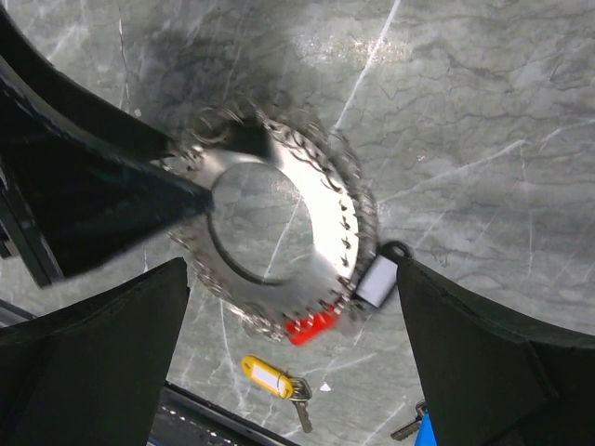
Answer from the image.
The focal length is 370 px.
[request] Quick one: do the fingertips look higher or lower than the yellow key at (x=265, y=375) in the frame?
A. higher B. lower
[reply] A
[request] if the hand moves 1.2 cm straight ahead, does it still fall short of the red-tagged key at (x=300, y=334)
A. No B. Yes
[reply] B
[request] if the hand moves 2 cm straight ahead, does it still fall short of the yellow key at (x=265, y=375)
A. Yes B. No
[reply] B
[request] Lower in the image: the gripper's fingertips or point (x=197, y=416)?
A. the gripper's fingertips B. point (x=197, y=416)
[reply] B
